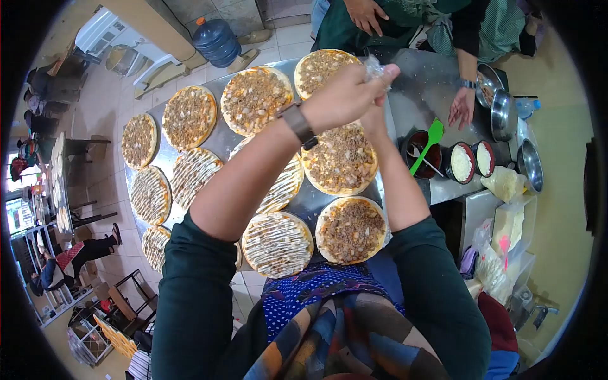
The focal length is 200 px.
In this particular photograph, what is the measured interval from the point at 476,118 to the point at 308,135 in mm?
852

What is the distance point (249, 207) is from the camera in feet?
0.697

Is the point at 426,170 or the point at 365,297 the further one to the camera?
the point at 426,170

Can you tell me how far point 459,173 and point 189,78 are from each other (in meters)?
1.844

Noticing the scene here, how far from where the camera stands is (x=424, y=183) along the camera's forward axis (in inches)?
21.22

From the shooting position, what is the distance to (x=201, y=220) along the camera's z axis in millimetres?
198

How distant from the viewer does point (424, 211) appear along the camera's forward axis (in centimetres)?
30.1

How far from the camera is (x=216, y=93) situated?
1.595 ft

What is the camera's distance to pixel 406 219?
0.309 meters

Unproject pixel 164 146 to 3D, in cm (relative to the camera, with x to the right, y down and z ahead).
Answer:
(-45.3, -13.2, 50.4)

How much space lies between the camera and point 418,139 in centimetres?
53.3

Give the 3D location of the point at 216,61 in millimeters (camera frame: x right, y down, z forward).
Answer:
(-656, -947, 1131)

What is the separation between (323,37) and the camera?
1.808 ft

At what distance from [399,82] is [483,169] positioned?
1.460 feet

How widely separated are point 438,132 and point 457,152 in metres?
0.123

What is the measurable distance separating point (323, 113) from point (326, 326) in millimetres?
228

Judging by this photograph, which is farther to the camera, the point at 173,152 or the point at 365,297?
the point at 173,152

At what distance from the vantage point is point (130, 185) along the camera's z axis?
0.505m

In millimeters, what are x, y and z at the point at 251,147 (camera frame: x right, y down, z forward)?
(-54, -41, 193)

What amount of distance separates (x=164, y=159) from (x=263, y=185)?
518 mm
